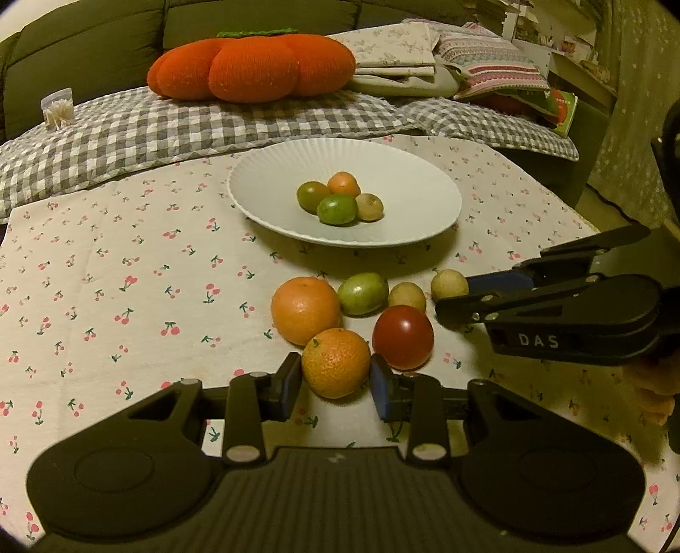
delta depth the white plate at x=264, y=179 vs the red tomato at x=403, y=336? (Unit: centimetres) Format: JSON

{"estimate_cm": 11.9}

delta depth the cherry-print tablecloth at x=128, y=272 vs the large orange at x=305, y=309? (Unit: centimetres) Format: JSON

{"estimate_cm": 4.9}

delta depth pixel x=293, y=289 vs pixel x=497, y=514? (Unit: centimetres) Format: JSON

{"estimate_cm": 14.0}

